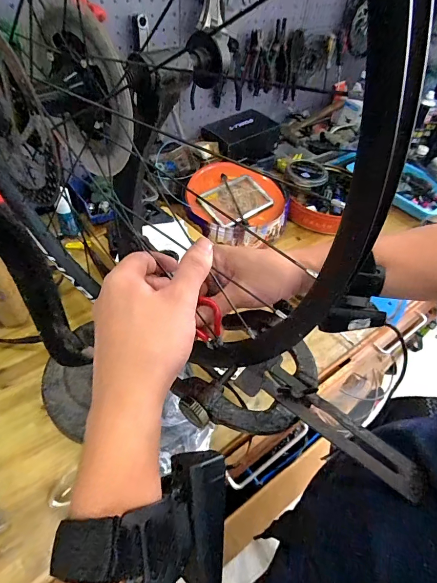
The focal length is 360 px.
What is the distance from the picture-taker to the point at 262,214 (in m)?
0.95

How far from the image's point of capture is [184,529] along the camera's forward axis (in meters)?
0.20

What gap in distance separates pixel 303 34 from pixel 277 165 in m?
0.40

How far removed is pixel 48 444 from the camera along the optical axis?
0.61 meters

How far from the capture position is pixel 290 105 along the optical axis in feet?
4.11

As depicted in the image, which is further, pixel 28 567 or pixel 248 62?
pixel 248 62

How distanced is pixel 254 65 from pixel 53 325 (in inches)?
39.45

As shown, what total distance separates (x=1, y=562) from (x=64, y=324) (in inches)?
14.00

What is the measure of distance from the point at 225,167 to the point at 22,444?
80.5 centimetres

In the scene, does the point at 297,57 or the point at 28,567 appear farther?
the point at 297,57

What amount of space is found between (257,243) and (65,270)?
20.46 inches

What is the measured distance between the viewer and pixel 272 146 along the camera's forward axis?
1189 mm

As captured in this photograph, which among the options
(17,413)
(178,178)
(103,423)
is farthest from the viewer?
(178,178)

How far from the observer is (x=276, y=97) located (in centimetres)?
119.1

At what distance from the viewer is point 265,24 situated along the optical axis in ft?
3.18

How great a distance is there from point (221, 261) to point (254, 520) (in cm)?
73.3

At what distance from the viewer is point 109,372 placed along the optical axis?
21.7 cm

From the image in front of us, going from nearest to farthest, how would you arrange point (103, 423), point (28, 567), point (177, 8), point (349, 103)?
1. point (103, 423)
2. point (28, 567)
3. point (177, 8)
4. point (349, 103)

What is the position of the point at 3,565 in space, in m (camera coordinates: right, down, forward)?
(-0.295, 0.372, 0.519)

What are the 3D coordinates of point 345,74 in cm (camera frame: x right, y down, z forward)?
(48.1, -82.5, 129.0)

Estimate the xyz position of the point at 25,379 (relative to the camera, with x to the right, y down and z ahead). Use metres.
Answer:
(-0.361, 0.161, 0.685)

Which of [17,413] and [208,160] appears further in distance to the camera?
[208,160]

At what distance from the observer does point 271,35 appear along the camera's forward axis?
1.01 metres
